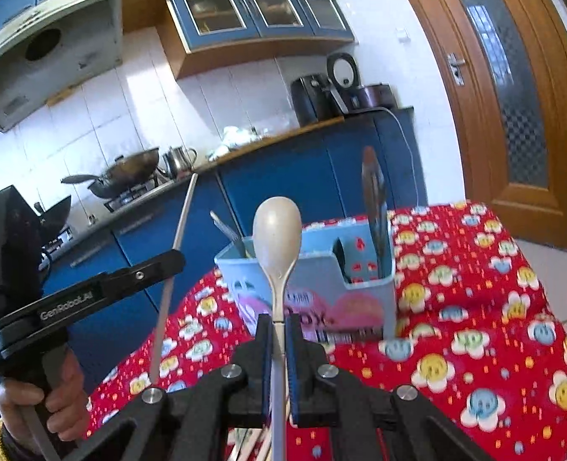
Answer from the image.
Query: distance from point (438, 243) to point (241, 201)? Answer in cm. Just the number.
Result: 65.1
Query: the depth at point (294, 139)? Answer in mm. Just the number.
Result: 934
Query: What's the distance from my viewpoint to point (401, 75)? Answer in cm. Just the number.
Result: 123.4
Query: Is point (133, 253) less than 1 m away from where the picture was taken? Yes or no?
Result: yes
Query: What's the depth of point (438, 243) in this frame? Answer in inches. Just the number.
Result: 13.5
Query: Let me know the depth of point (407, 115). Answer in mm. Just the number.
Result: 1316
